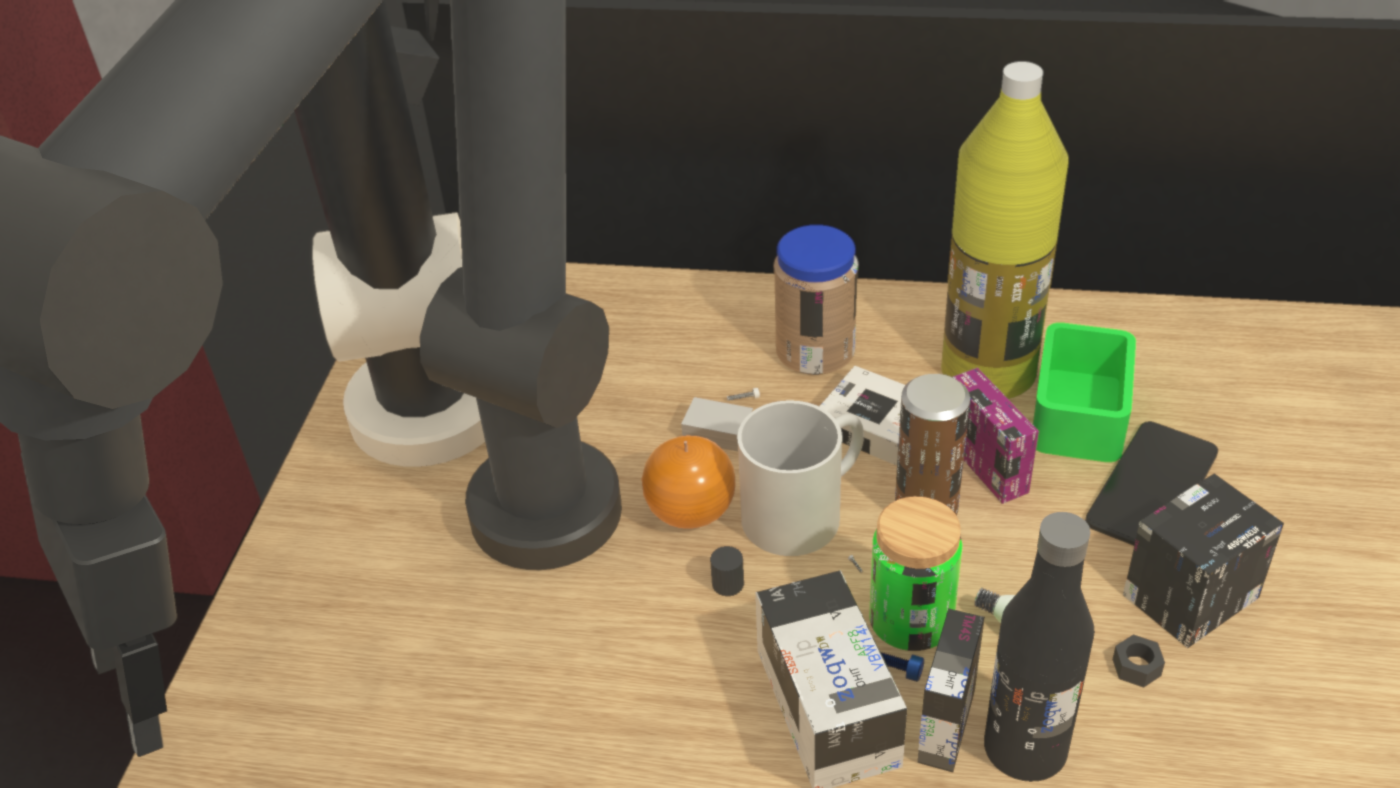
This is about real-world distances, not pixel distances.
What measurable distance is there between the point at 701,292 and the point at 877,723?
1.895ft

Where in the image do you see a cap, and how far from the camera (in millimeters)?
(727, 571), 1122 millimeters

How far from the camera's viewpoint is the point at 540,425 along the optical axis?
109.8 cm

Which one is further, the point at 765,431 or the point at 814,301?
the point at 814,301

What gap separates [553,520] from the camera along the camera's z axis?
116.6 cm

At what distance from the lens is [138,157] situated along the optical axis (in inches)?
25.19

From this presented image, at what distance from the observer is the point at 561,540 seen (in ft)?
3.778

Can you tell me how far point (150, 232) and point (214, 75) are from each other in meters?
0.096

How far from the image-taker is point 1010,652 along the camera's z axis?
930mm

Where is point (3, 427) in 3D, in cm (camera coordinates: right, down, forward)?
(-106.3, 5.1, 217.5)

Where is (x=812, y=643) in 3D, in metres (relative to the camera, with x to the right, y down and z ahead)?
(0.080, 0.177, 1.014)

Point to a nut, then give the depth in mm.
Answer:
[1140,651], 1074 mm

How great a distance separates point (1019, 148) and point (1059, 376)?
26.5 cm

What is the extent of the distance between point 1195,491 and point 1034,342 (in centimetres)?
23.2

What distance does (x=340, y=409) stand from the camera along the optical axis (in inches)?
52.39

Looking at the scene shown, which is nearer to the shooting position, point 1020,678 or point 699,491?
point 1020,678

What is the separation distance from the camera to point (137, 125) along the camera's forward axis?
2.117ft

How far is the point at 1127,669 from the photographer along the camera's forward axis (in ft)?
3.456

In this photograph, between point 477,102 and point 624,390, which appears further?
point 624,390
